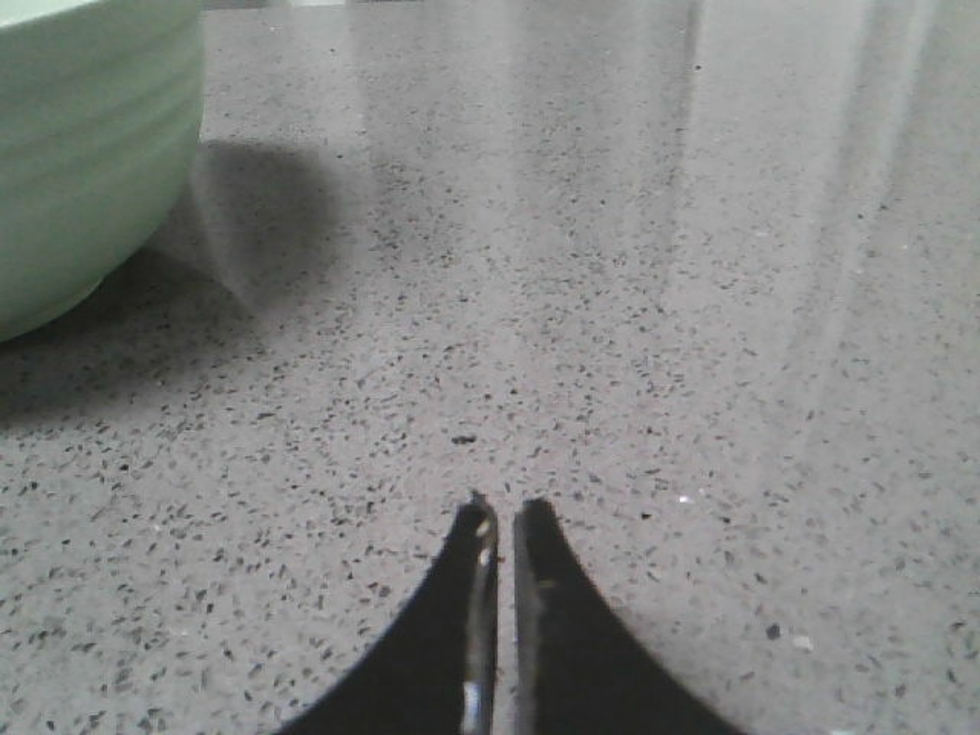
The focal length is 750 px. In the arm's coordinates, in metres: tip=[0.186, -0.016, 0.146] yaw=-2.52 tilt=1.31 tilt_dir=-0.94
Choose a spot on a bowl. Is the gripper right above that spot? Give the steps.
Bowl: at (77, 153)
Going straight down, the gripper lands at: (515, 687)
Error right in the picture ≈ -0.098 m
Error up in the picture ≈ 0.103 m
Picture right, in the arm's axes = (cos(yaw), sin(yaw)) = (cos(-2.52), sin(-2.52)) = (-0.813, -0.582)
Picture up, in the arm's axes = (-sin(yaw), cos(yaw)) = (0.582, -0.813)
Move = error right · picture right + error up · picture up = -0.098 · (-0.813, -0.582) + 0.103 · (0.582, -0.813) = (0.140, -0.027) m
Target = tip + move = (0.186, -0.016) + (0.140, -0.027) = (0.326, -0.043) m
Distance to move = √(0.140² + (-0.027)²) = 0.143 m
Lined up (within 0.02 m)? 0.143 ≥ 0.02, so no
